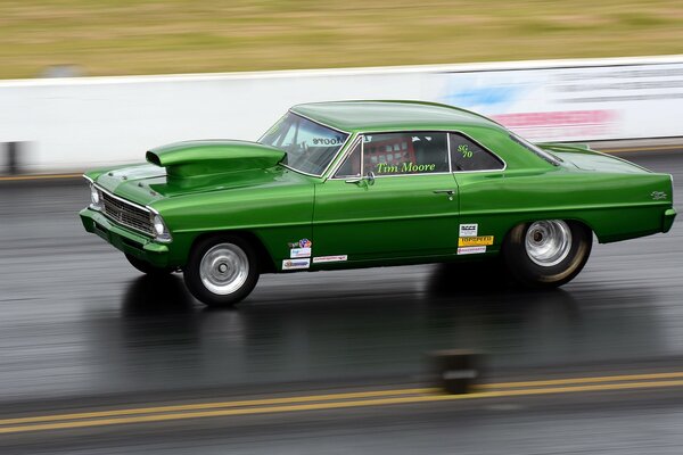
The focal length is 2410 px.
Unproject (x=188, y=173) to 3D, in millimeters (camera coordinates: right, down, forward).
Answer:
(-1226, -433, 19328)

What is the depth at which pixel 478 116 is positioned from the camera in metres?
21.2

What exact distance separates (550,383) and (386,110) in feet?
16.0

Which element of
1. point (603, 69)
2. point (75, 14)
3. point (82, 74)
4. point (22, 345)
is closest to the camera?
point (22, 345)

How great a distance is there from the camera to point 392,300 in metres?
20.2

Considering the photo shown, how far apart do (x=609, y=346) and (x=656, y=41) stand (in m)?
31.8

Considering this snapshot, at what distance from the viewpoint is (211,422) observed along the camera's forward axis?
14695 mm

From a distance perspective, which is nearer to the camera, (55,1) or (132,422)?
(132,422)

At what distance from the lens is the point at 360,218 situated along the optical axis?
19.1 meters

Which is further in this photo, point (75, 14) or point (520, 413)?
point (75, 14)

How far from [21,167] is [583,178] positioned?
38.4 ft

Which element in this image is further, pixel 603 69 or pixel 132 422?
pixel 603 69

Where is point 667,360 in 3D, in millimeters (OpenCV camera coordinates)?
(2369, 963, 17531)

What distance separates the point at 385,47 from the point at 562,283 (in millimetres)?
26778

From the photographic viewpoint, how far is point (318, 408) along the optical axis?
50.2ft

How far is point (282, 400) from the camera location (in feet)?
50.9

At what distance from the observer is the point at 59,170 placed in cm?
3075

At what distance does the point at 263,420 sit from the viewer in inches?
584

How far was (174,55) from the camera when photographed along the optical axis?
149 ft

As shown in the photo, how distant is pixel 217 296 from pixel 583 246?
3465mm

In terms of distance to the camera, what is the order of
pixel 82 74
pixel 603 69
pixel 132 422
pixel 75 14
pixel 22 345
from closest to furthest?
1. pixel 132 422
2. pixel 22 345
3. pixel 603 69
4. pixel 82 74
5. pixel 75 14

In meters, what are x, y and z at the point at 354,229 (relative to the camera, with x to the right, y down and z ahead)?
(0.10, 0.01, 19.14)

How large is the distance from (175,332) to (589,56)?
29.7m
